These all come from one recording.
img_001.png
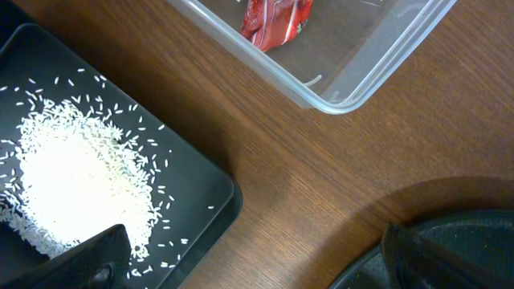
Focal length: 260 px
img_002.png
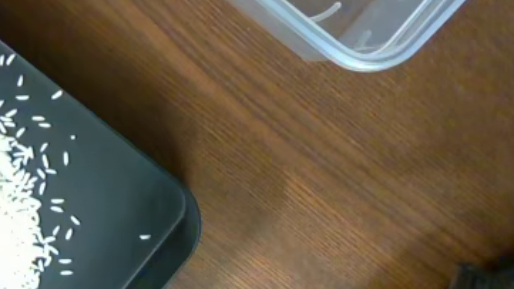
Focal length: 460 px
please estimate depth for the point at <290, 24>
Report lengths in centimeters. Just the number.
15.0
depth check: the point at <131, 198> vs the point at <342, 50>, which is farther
point at <131, 198>
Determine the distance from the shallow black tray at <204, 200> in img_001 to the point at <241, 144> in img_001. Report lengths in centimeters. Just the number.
6.4
